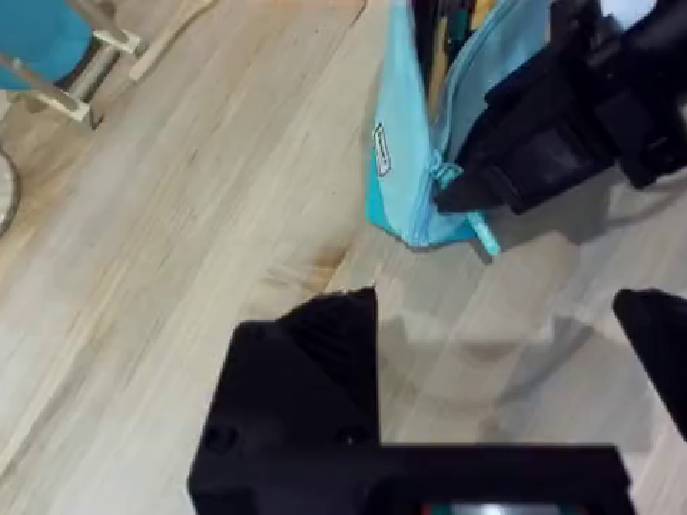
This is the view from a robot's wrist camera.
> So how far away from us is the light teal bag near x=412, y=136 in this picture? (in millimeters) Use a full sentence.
The light teal bag near x=412, y=136 appears at a camera distance of 293 mm.
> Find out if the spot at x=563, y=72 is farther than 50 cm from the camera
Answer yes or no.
No
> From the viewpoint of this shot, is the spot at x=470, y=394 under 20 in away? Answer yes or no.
Yes
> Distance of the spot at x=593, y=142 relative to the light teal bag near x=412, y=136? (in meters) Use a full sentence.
A straight line from the light teal bag near x=412, y=136 to the spot at x=593, y=142 would be 0.105 m long.
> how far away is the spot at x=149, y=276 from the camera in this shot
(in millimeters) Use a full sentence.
The spot at x=149, y=276 has a depth from the camera of 398 mm.
